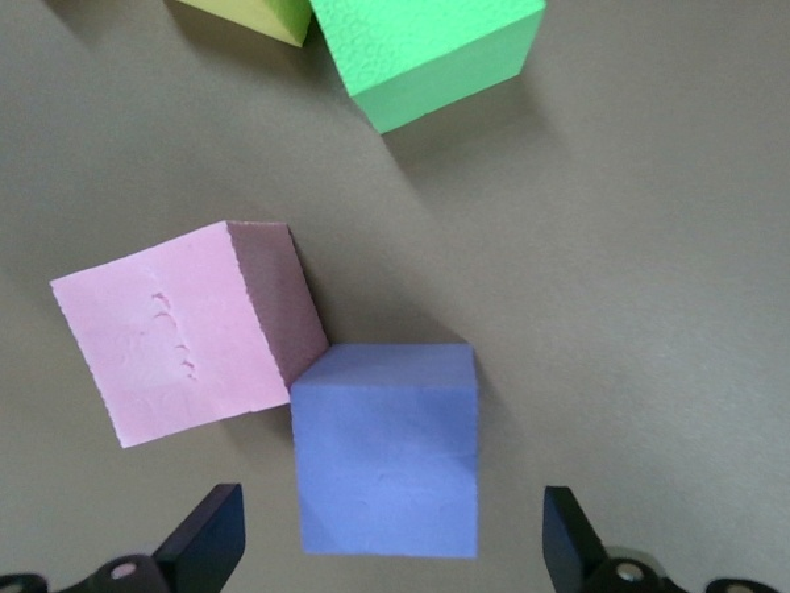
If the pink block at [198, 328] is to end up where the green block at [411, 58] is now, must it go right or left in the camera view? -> right
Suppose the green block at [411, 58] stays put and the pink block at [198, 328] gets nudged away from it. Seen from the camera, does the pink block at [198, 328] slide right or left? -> left
